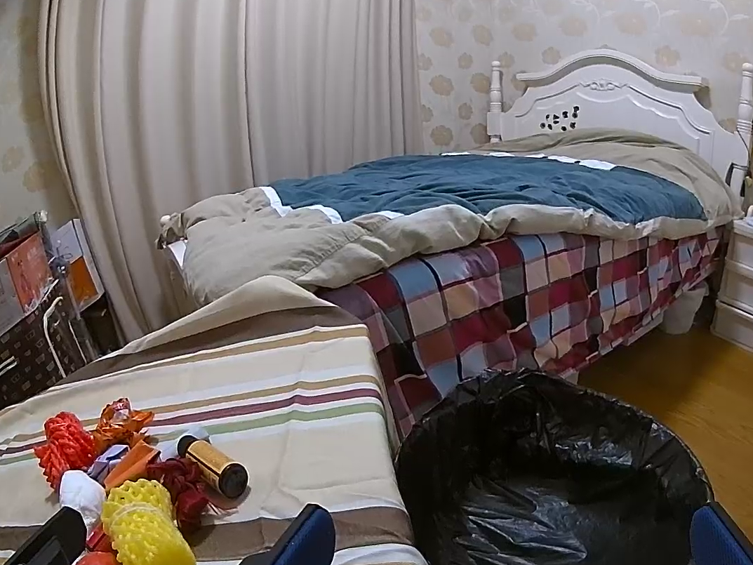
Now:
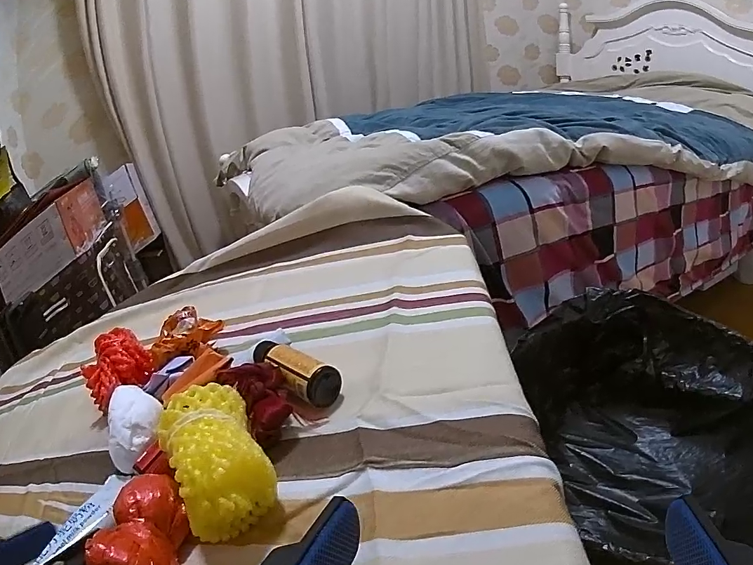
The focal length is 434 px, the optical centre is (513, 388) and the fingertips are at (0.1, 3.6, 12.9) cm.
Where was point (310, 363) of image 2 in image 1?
[222, 459]
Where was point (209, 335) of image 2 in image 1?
[142, 424]
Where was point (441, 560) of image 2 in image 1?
out of view
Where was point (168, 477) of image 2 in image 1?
[112, 556]
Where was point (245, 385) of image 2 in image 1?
[170, 479]
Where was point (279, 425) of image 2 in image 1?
[198, 514]
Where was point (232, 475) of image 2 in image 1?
[160, 559]
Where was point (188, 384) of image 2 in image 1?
[124, 474]
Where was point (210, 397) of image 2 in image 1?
[141, 492]
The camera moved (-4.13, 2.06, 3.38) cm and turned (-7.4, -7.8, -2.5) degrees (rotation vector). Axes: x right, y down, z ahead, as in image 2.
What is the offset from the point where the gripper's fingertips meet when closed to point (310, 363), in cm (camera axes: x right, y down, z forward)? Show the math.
Match in image 1: (222, 459)
Lens distortion: too large to triangulate
Estimated depth ≈ 21.5 cm
Right of the camera ≈ -10.9 cm
Down from the camera ≈ -1.3 cm
From the fingertips = (right, down, depth) - fingertips = (-10.9, -1.3, 21.5) - (0.1, 3.6, 12.9) = (-11.0, -4.9, 8.6) cm
Would the fingertips close on that exact spot? no
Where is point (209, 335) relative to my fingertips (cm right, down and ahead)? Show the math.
Match in image 1: (142, 424)
Lens distortion: too large to triangulate
Estimated depth ≈ 25.7 cm
Right of the camera ≈ -22.1 cm
Down from the camera ≈ -3.8 cm
From the fingertips = (right, down, depth) - fingertips = (-22.1, -3.8, 25.7) - (0.1, 3.6, 12.9) = (-22.2, -7.4, 12.8) cm
Would the fingertips close on that exact spot? no
